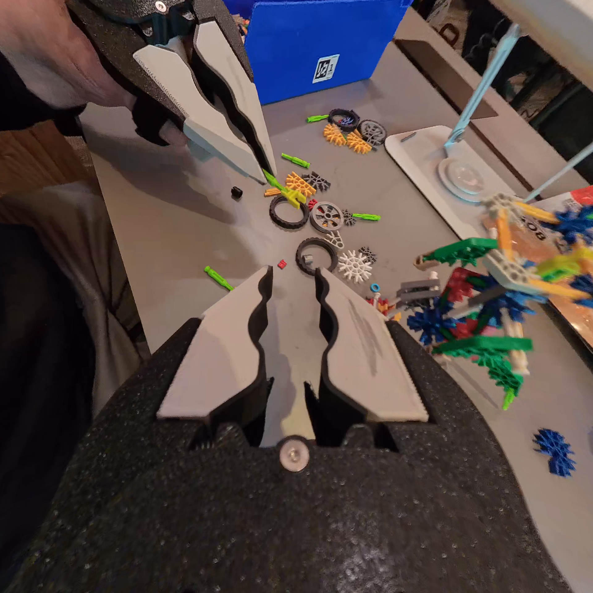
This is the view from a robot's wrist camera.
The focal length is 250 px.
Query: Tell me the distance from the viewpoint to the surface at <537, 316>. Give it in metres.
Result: 0.301 m.
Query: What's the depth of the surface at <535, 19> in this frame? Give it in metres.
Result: 0.228 m.
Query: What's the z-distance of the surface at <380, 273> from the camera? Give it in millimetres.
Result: 276 mm.
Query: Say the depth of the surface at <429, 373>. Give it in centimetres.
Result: 7.4 cm.
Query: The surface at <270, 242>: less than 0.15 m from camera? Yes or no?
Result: No.
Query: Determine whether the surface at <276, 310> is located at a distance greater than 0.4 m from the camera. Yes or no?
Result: No.
